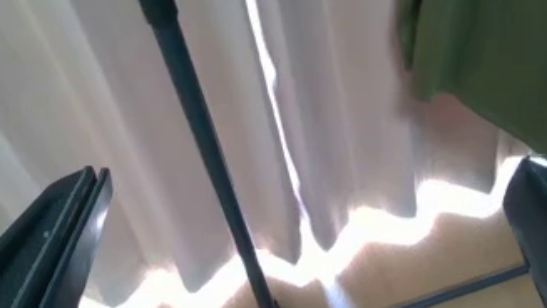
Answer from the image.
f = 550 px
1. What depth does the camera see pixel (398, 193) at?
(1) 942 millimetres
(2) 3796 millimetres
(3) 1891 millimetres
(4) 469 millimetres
(1) 942 millimetres
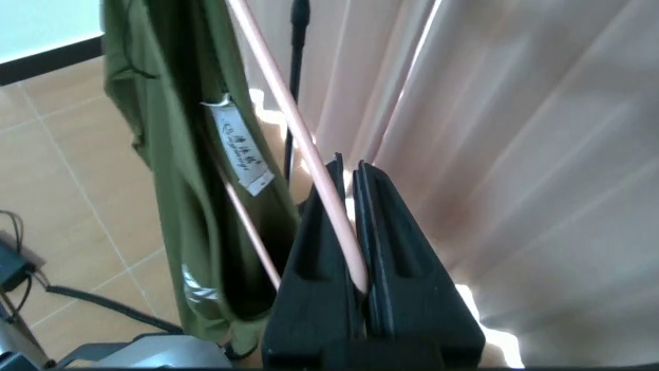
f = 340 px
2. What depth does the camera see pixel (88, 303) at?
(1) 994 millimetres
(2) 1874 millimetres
(1) 994 millimetres
